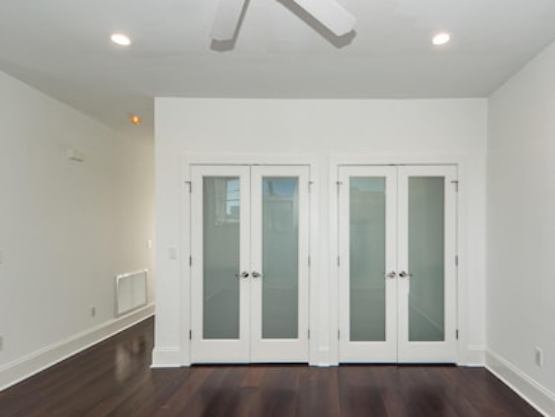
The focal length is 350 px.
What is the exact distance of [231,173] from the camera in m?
3.82

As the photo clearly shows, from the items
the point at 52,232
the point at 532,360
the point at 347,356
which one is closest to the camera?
the point at 532,360

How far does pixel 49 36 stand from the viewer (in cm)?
289

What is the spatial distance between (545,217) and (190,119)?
3424 millimetres

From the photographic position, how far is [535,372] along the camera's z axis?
7.93ft

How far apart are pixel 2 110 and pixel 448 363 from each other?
4908mm

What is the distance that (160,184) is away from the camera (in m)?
3.87

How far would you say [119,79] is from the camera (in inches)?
139

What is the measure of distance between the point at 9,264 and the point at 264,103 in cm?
285

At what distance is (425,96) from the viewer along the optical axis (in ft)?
11.5

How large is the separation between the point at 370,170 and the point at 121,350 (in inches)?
139

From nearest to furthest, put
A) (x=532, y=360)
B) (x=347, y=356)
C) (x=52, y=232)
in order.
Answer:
(x=532, y=360) < (x=347, y=356) < (x=52, y=232)

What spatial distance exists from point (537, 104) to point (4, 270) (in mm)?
4825

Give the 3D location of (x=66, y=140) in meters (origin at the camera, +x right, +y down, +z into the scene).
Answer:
(-2.30, -0.73, 4.37)

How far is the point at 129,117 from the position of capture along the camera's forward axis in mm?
4610

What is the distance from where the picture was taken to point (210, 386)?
317 cm

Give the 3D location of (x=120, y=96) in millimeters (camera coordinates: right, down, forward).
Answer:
(-1557, -1126, 3961)

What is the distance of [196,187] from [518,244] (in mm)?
3168

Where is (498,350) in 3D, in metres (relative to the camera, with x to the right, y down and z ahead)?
(2.16, 1.38, 3.01)

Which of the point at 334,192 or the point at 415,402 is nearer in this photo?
the point at 415,402

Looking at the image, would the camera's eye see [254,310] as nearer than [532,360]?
No

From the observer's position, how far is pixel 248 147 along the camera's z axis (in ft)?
12.5
